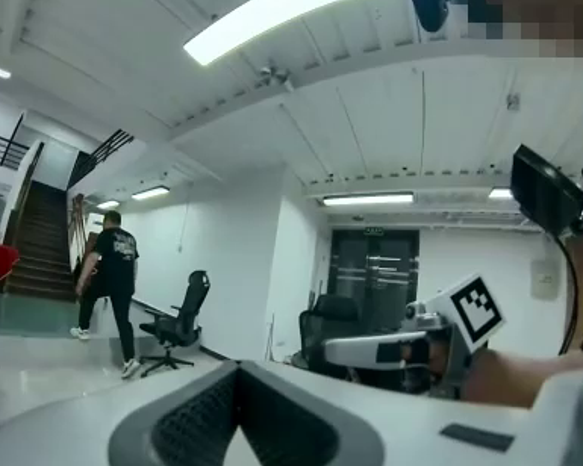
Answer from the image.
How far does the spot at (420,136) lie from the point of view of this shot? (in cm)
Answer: 237 centimeters.
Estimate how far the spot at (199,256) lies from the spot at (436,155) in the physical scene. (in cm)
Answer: 360 centimeters.
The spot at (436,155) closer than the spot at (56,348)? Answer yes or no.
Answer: No.
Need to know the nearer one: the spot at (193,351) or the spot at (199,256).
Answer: The spot at (193,351).
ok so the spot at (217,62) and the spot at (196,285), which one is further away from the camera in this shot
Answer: The spot at (196,285).
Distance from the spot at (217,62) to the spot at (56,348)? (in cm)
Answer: 301 centimeters.
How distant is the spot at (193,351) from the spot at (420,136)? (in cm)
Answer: 390 centimeters.
